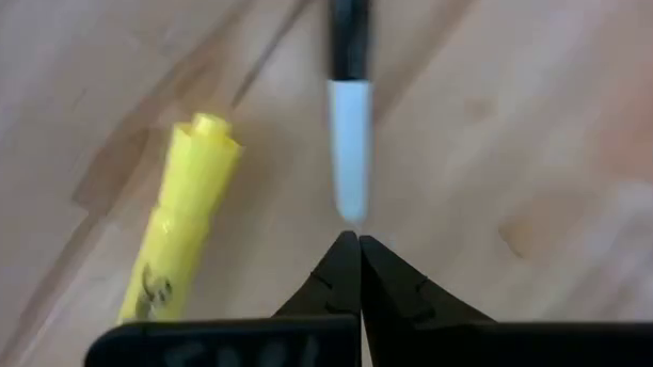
Prompt: Which has the lower depth value, the spot at pixel <433, 310> or the spot at pixel <207, 69>?
Response: The spot at pixel <433, 310>.

Prompt: What distance is the spot at pixel <98, 117> from the camera at? Give it in meters.
Response: ~0.095 metres.

Prompt: The spot at pixel <621, 284> nearer to the lens than the spot at pixel <146, 53>? Answer yes or no.
Response: No.

Prompt: Camera distance of the spot at pixel <80, 313>? Give it in meters.
Response: ~0.113 metres.

Prompt: If I drew a straight line from the spot at pixel <200, 146> to the spot at pixel <80, 313>, how long would it be? Give it in meters.
Response: ~0.073 metres.

